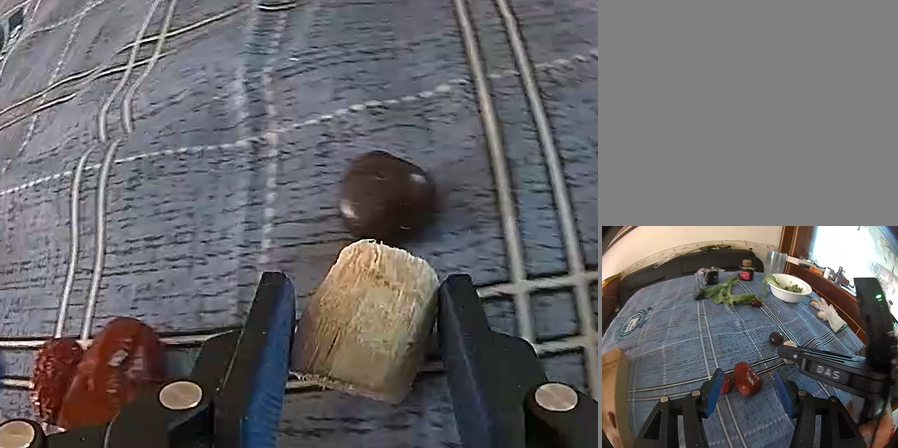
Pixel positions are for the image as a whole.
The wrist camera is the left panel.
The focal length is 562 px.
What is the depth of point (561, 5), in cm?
17.6
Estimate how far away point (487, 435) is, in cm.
7.3
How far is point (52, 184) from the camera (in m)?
0.218
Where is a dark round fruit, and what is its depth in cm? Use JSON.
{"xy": [388, 195], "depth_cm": 14.3}
